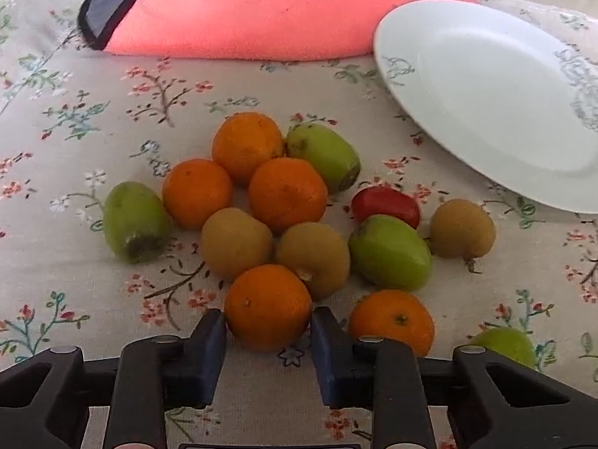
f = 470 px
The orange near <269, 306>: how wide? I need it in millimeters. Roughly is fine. 31 mm.
